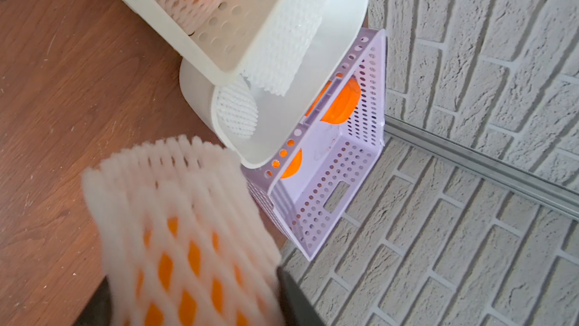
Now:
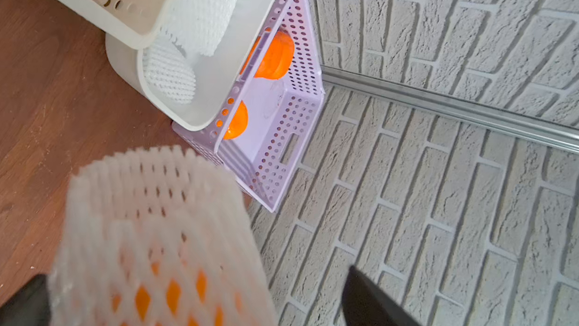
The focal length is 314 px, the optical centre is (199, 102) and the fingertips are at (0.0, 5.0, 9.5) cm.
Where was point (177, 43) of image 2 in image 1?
[246, 76]
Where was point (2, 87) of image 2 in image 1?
[82, 100]
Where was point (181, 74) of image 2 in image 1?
[246, 109]
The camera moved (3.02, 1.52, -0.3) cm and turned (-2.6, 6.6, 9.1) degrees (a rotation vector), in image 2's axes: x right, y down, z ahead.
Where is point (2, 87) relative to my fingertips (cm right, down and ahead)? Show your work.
In image 1: (82, 100)
Lens distortion: small
With the camera's turn undone = (82, 100) rotated by (2.6, -6.6, -9.1) degrees = (39, 108)
Parallax in x = 39 - 2 = 37 px
Pixels from centre = 39 - 199 = -160 px
Depth = (focal length × move right - pixels from centre × move ahead) / parallax = (314 × 3.02 - (-160) × (-0.3)) / 37 = (948.28 - 48) / 37 = 900.28 / 37 = 24.3 cm
Right of the camera = (x - centre x) × depth / focal length = (2 - 199) × 24.3 / 314 = -15.2 cm
Down from the camera = (y - centre y) × depth / focal length = (87 - 102) × 24.3 / 314 = -1.2 cm
Offset = (right, down, depth) - fingertips = (-15.2, -1.2, 24.3) - (0.0, 5.0, 9.5) = (-15.2, -6.2, 14.8) cm
Would closing now pinch that exact spot? no
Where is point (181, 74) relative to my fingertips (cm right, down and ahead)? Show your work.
In image 1: (246, 109)
Lens distortion: small
With the camera's turn undone = (246, 109) rotated by (2.6, -6.6, -9.1) degrees = (209, 90)
Parallax in x = 209 - 181 = 28 px
Pixels from centre = 209 - 199 = 10 px
Depth = (focal length × move right - pixels from centre × move ahead) / parallax = (314 × 3.02 - 10 × (-0.3)) / 28 = (948.28 - (-3)) / 28 = 951.28 / 28 = 34.0 cm
Right of the camera = (x - centre x) × depth / focal length = (181 - 199) × 34.0 / 314 = -1.9 cm
Down from the camera = (y - centre y) × depth / focal length = (74 - 102) × 34.0 / 314 = -3.0 cm
Offset = (right, down, depth) - fingertips = (-1.9, -3.0, 34.0) - (0.0, 5.0, 9.5) = (-1.9, -8.0, 24.5) cm
Would closing now pinch that exact spot? no
